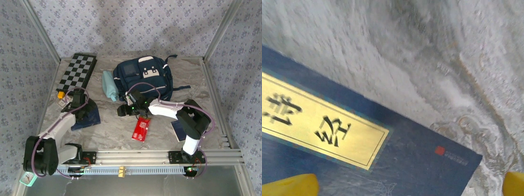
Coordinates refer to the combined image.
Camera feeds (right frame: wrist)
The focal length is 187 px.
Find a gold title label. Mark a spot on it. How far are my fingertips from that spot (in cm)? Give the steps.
Where the fingertips would meet: at (409, 183), depth ≈ 9.3 cm
Gold title label: at (313, 125), depth ≈ 11.0 cm
Ahead = object depth - fingertip depth = 11.0 - 9.3 = 1.7 cm
Right of the fingertips ≈ -5.7 cm
Down from the fingertips ≈ -2.8 cm
Distance = √(ahead² + right² + down²) = √(1.7² + (-5.7)² + (-2.8)²) = 6.6 cm
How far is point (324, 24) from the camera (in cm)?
12.2
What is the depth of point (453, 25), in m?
0.15
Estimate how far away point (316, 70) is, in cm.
12.1
